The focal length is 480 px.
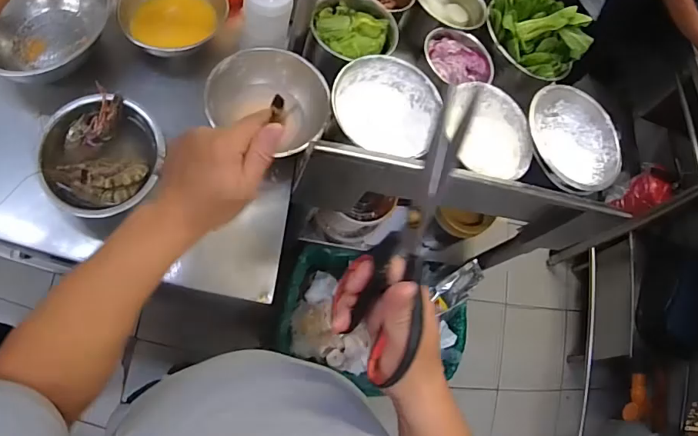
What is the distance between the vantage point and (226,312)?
1347 millimetres

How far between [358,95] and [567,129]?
364mm

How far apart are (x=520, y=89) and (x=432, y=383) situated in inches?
24.02

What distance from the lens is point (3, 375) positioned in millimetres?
285

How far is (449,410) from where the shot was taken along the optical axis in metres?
0.375

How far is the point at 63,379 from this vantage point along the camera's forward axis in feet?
1.023

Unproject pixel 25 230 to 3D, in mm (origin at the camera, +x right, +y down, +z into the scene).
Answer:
(-441, 28, 546)

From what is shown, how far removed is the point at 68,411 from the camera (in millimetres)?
329

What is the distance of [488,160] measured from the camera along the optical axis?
67.5cm

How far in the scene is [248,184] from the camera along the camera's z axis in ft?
1.273

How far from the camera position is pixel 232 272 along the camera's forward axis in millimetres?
628

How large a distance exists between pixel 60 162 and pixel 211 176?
314 mm

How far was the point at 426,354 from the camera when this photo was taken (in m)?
0.355

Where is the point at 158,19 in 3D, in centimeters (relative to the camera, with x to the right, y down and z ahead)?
(-30.0, -32.5, 67.8)

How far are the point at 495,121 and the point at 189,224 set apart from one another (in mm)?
512

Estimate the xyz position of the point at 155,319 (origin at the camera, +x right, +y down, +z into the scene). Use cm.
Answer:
(-55.6, 31.3, 129.9)
